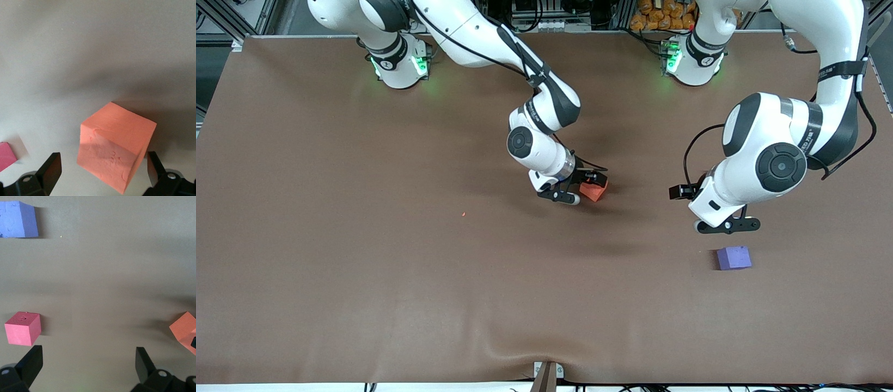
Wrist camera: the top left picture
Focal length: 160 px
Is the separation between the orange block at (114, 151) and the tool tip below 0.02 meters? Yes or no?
No

